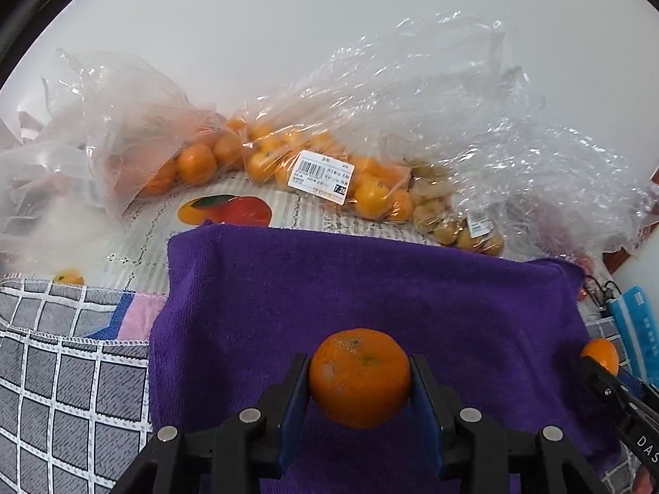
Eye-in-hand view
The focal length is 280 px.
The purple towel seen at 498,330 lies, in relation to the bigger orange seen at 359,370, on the right side of it in the image.
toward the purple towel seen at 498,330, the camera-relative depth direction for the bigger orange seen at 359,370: farther
